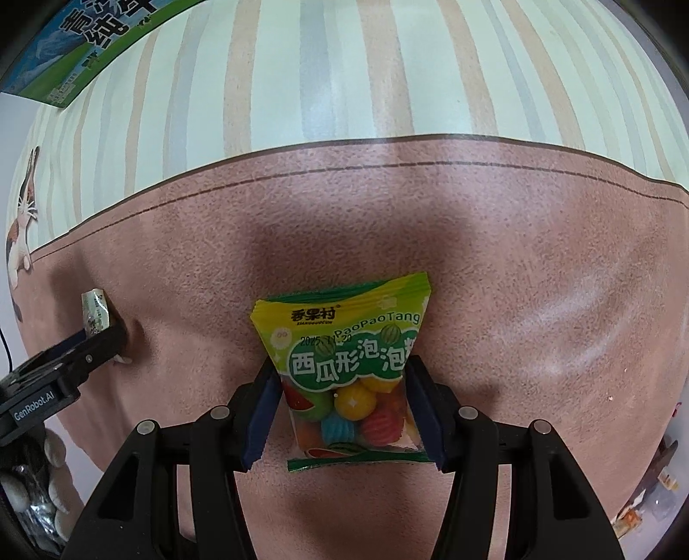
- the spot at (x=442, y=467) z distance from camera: 0.058 m.
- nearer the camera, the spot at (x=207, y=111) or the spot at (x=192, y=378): The spot at (x=207, y=111).
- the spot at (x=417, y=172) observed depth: 0.089 m.
